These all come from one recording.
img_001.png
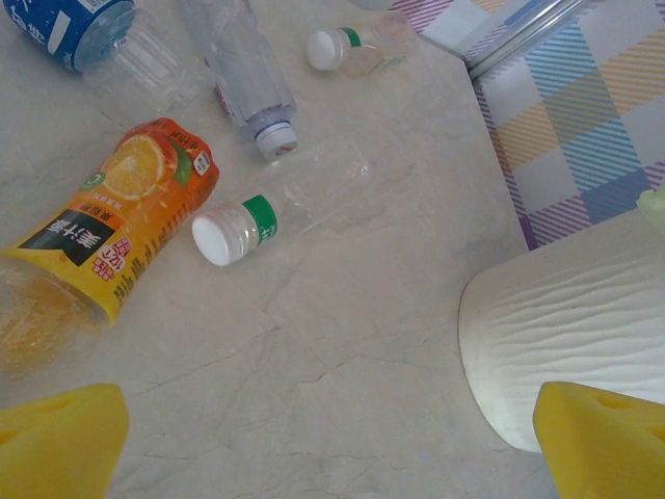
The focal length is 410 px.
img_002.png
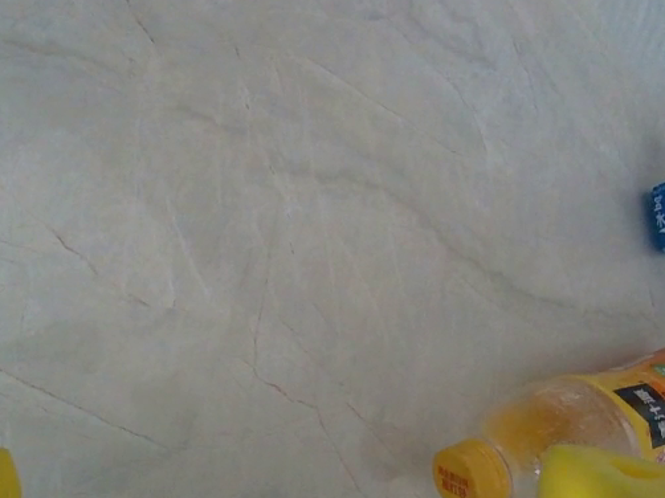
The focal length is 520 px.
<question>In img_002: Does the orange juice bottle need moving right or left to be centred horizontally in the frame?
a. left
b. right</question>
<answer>a</answer>
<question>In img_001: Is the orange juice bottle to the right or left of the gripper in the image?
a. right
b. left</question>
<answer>b</answer>
